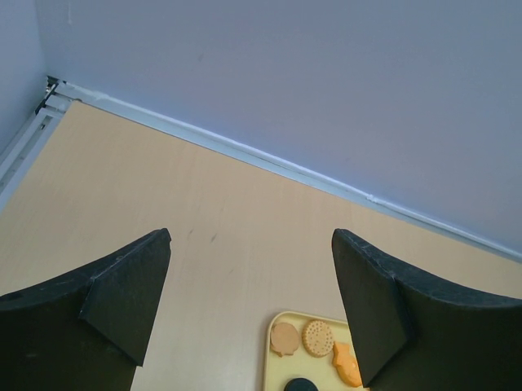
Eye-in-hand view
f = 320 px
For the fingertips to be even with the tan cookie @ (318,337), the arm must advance 2 inches.
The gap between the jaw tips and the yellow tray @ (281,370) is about 13 inches.
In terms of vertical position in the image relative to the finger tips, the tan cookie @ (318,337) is further down.
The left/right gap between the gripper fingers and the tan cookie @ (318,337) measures 3 inches to the right.
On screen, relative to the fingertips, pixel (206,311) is lower.
